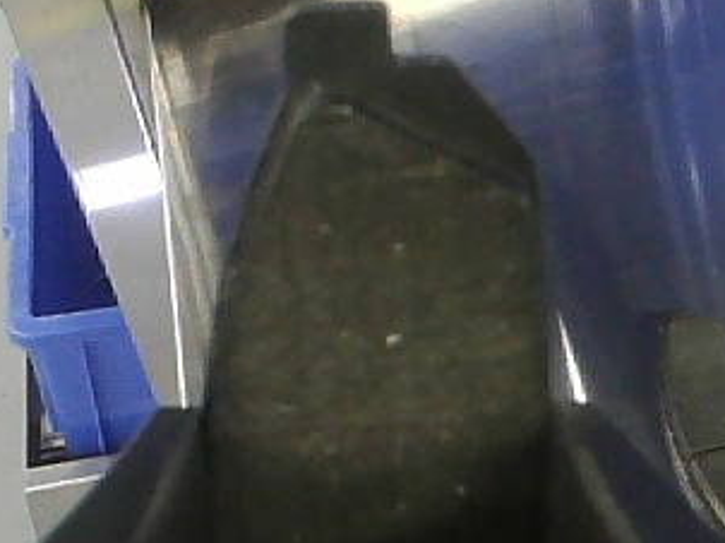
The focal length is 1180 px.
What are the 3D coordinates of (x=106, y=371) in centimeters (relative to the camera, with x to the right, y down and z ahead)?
(-18.6, 7.2, 87.4)

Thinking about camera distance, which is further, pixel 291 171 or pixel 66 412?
pixel 66 412

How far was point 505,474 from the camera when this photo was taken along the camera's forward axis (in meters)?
0.117

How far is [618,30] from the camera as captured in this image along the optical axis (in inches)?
20.69

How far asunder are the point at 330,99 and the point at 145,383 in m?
0.809

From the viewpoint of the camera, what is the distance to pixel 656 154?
465 millimetres

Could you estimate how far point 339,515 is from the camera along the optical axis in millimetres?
118

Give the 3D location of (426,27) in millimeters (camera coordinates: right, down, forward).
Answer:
(30, -114, 547)

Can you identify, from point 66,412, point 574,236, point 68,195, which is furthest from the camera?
point 68,195

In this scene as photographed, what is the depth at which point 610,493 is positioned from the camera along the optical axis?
0.325 ft

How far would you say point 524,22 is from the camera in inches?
21.23

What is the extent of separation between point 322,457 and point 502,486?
1.8 cm

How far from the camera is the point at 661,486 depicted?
0.331 ft

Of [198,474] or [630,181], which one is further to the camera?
[630,181]

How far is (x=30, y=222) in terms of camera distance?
0.916m

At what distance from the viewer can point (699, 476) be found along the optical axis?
1.158 ft

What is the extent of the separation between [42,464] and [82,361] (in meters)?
0.153

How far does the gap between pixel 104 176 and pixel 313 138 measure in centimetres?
55.8

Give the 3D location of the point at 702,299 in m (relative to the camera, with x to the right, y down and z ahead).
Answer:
(0.117, 0.009, 0.410)

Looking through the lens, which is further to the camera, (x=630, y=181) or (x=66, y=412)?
(x=66, y=412)

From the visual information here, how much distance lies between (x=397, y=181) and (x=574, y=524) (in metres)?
0.034

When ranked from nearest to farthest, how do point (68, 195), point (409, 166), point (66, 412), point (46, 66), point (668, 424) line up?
point (409, 166), point (668, 424), point (46, 66), point (66, 412), point (68, 195)

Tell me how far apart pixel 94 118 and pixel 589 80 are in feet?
0.872
